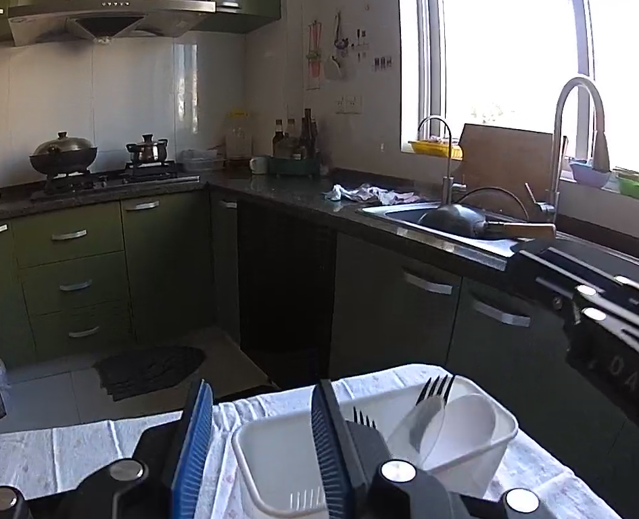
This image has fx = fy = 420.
Camera-to-spot at (155,230) range? Use metres.
About 1.68 m.

The spot at (247,167) and the spot at (546,334): distance? Use metres.
It's about 1.88 m.

How far back is the spot at (247,167) relative to the spot at (340,267), as seen by the camera? Use metres.
About 1.13 m.

